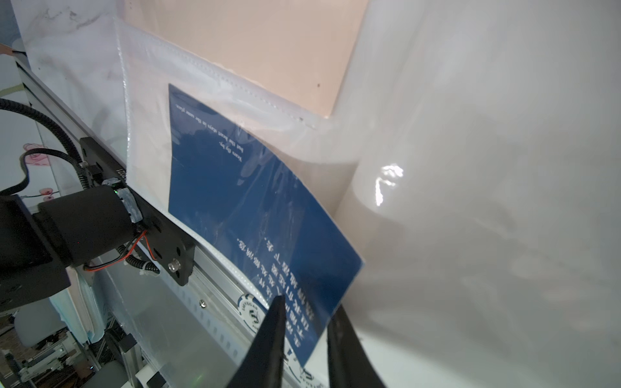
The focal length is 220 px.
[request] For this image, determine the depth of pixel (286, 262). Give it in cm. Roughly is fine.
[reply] 11 cm
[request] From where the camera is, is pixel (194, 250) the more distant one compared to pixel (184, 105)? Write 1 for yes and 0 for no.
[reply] 1
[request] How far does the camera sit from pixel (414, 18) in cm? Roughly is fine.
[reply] 6 cm
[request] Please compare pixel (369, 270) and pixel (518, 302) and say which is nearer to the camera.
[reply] pixel (518, 302)
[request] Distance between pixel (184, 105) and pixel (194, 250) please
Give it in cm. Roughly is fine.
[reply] 14 cm
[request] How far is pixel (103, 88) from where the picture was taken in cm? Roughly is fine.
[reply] 19 cm
